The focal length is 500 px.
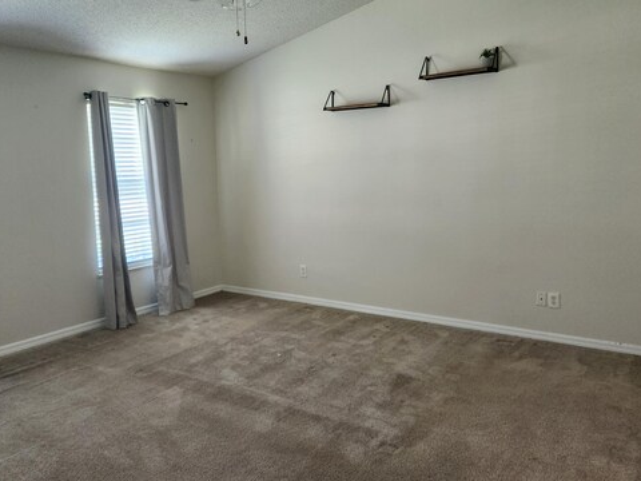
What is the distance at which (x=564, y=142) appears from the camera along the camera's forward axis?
369cm

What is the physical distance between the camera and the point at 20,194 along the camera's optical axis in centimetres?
374

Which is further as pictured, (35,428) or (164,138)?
(164,138)

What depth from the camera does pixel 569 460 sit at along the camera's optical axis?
91.9 inches

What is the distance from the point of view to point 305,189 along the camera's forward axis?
5.00 metres

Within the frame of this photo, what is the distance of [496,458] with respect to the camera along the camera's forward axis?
2338mm

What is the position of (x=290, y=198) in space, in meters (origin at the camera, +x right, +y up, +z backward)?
(-0.32, 0.43, -5.11)

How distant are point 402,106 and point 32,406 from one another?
3.55 meters

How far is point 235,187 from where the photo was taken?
5.49 meters

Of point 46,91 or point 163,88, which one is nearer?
point 46,91

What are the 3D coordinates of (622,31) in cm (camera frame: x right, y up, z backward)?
(199, 138, -344)

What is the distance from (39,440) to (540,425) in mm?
2598

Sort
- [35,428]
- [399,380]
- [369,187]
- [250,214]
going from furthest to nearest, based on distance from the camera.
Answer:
[250,214] > [369,187] > [399,380] > [35,428]

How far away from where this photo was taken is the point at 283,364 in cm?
349

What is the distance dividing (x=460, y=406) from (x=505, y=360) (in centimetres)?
85

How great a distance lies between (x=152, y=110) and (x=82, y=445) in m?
3.19

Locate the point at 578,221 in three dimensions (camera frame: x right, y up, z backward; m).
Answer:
(1.85, 0.14, -3.70)

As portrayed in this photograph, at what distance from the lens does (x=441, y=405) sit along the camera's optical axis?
2.86m

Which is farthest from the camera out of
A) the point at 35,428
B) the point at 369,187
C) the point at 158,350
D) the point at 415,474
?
the point at 369,187

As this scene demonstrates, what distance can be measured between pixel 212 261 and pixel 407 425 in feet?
11.5

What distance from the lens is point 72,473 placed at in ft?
7.26

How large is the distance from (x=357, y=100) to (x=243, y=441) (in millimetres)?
3154
